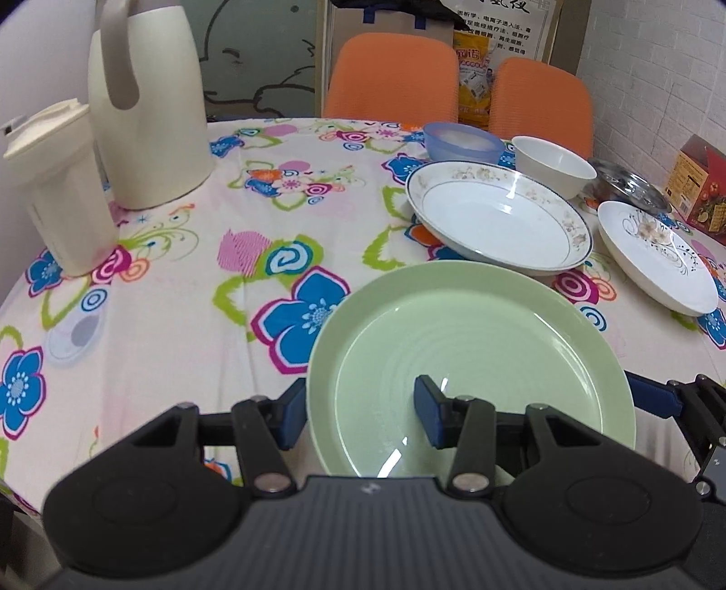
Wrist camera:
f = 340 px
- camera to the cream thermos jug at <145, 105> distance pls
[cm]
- 21.6 cm.
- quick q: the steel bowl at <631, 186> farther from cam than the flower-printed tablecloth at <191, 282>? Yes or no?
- Yes.
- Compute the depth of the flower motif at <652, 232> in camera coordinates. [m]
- 0.316 m.
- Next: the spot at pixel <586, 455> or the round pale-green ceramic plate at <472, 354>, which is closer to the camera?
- The spot at pixel <586, 455>.
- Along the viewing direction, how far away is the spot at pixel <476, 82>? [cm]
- 104.2 cm.
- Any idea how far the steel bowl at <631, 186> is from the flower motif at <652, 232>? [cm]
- 10.8 cm.
